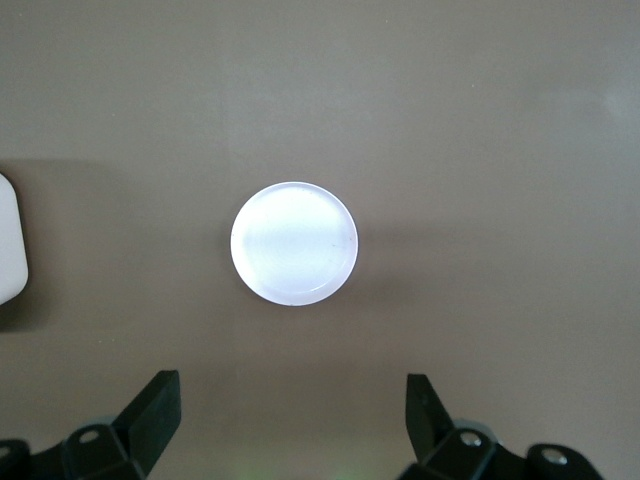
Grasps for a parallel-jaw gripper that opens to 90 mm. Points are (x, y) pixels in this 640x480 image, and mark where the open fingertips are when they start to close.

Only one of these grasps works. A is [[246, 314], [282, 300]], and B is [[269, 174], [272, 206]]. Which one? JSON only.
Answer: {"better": "B", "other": "finger_hits_object"}

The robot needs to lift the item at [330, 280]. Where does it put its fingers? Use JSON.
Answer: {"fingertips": [[295, 285], [295, 309]]}

